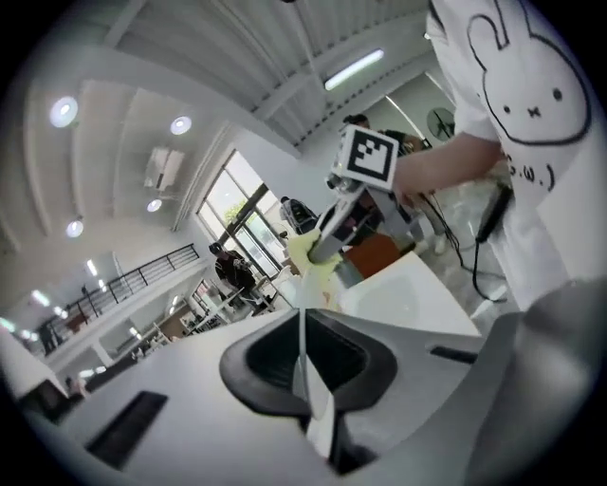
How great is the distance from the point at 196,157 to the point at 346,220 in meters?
5.84

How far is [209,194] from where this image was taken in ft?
16.45

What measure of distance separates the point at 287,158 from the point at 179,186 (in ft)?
14.24

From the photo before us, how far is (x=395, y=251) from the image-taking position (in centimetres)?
117.0

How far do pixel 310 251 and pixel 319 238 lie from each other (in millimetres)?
22

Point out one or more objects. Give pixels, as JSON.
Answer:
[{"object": "plate", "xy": [317, 407]}]

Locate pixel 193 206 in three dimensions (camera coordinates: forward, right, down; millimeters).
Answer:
(5014, -4353, -1332)

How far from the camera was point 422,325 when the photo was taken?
0.27 metres

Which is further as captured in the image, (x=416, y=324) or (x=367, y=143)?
(x=416, y=324)

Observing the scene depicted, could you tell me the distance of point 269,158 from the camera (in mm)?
3777

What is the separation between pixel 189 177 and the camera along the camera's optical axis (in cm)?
416.8

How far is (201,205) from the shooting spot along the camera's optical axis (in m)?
5.18

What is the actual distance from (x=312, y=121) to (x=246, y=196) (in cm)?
312.4

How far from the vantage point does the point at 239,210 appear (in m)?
4.86

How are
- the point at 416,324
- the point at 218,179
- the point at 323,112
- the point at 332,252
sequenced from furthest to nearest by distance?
the point at 218,179, the point at 323,112, the point at 416,324, the point at 332,252

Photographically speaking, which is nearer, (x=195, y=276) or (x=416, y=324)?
(x=416, y=324)

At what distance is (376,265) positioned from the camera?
124.8cm

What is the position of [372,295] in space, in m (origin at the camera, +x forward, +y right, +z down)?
(0.504, 0.280, 0.222)
